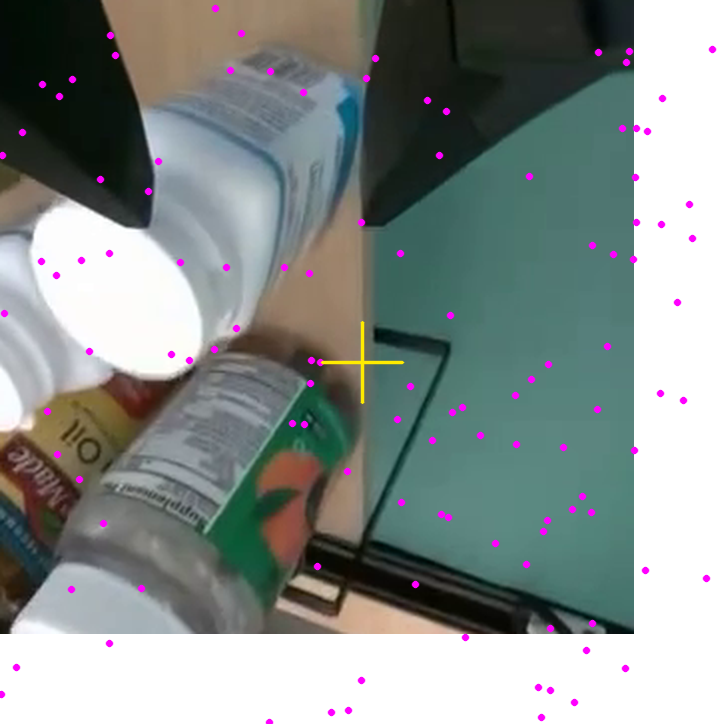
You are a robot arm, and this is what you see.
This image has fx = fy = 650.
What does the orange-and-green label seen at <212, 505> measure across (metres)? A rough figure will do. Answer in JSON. {"result_m": 0.05}
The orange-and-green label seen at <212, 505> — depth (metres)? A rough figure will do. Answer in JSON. {"result_m": 0.17}
